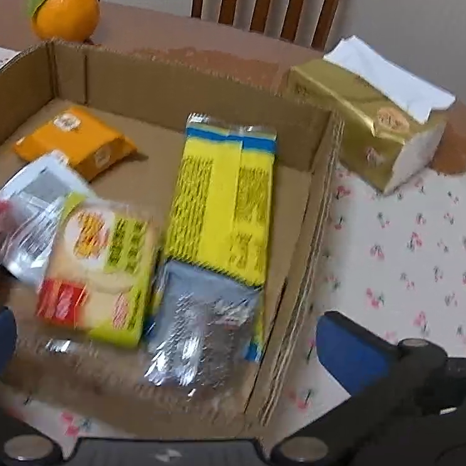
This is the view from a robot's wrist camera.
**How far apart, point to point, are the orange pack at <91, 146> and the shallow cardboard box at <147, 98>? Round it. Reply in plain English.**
Around 0.08 metres.

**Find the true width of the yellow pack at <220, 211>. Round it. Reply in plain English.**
I'd put it at 0.06 metres.

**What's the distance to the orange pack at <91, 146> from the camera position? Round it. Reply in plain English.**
0.33 metres.

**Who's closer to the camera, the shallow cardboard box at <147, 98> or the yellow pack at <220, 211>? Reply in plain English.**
The yellow pack, by the look of it.

